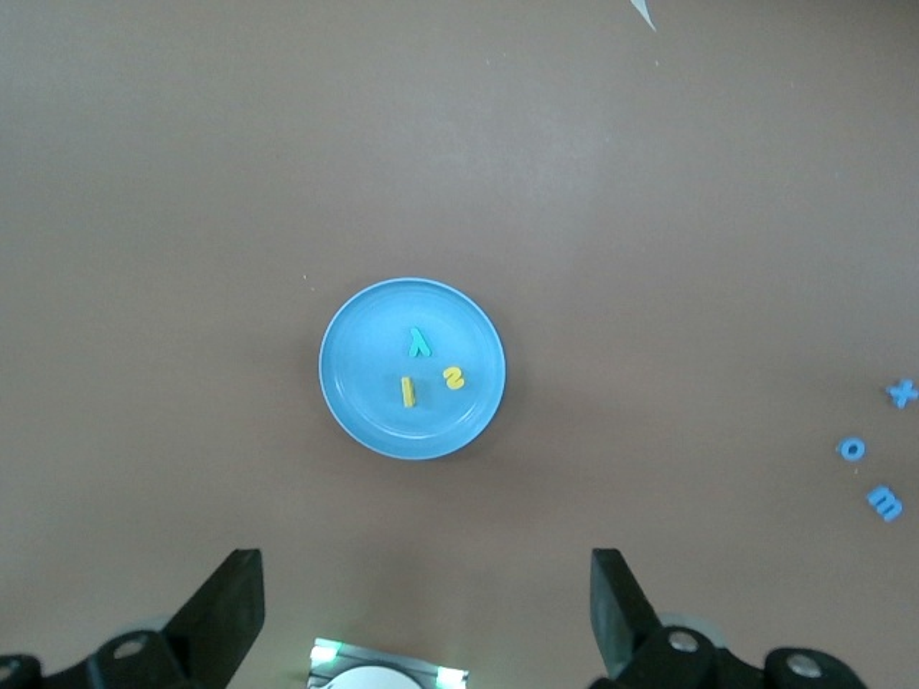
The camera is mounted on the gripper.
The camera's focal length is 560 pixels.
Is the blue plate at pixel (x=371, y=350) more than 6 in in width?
Yes.
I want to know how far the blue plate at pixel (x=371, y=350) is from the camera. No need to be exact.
The camera is 24 in from the blue plate at pixel (x=371, y=350).
